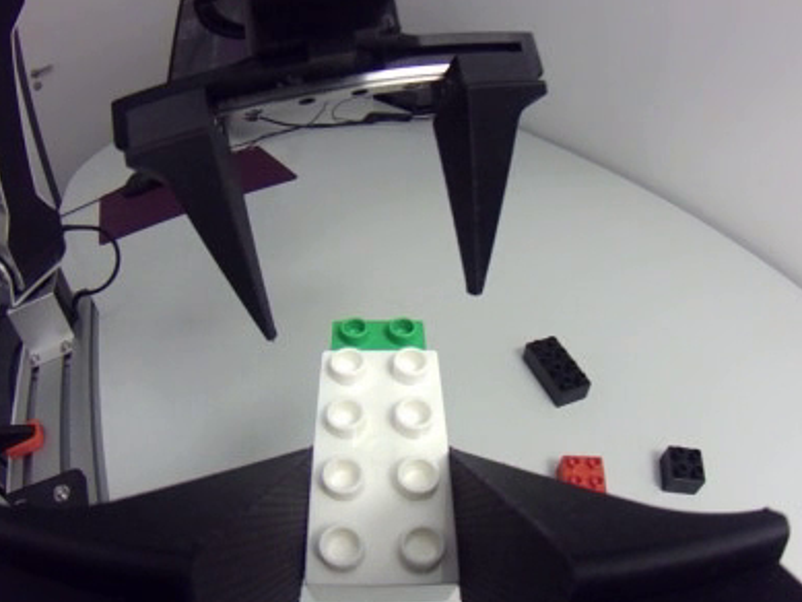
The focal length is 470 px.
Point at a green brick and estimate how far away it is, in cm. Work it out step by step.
Pixel: (357, 332)
Opposite edges: (332, 333), (423, 333)
Span in pixels = 423 - 332 = 91 px
True span: about 2.9 cm
Depth = focal length * true span / span in pixels = 470 * 2.9 / 91 = 15.0 cm
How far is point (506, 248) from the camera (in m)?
0.559
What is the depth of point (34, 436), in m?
0.295
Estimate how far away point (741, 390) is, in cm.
36.6
